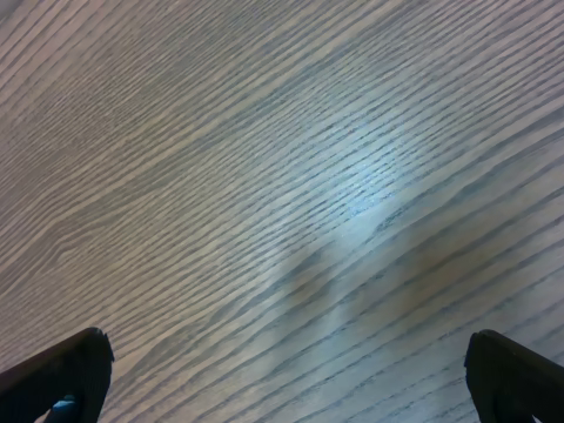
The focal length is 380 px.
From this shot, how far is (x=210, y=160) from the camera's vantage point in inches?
8.76

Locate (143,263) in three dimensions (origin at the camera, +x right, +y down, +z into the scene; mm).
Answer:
(-84, 32, 234)

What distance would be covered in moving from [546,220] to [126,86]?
0.804ft

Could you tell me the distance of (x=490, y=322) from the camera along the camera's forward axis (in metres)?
0.178

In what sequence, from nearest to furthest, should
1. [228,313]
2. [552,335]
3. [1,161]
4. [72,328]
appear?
[552,335] < [228,313] < [72,328] < [1,161]

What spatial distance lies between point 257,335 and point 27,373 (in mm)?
152

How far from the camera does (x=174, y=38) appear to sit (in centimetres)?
23.1

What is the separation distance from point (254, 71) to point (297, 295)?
128 millimetres

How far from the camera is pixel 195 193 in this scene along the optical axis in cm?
22.5

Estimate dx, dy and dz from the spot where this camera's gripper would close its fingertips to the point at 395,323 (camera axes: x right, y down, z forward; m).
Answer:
(0.056, 0.022, 0.096)

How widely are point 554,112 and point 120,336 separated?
26.6 centimetres

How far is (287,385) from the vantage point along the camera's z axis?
207 millimetres

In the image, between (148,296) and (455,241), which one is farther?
(148,296)

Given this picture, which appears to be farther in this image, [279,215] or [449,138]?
[279,215]

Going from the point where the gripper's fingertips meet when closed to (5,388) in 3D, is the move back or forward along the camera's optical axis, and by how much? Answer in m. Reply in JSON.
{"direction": "back", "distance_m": 0.032}

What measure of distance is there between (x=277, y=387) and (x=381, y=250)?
94 millimetres

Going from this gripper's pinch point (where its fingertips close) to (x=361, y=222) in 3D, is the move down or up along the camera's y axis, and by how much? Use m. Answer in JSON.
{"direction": "up", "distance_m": 0.029}

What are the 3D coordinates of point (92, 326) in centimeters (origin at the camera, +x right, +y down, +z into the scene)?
(-12.1, 7.3, 24.4)

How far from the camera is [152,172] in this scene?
0.234 m

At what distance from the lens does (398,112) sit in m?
0.193

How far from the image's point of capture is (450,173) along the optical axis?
18.5 cm

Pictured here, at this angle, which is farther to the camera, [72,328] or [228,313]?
[72,328]

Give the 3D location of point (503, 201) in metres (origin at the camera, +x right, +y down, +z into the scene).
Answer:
(0.105, -0.005, 0.178)

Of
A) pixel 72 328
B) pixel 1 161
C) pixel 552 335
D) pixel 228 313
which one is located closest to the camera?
pixel 552 335

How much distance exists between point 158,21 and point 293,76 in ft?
0.317

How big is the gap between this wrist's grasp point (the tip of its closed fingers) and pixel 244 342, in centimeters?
12.7

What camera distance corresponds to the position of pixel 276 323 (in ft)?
0.686
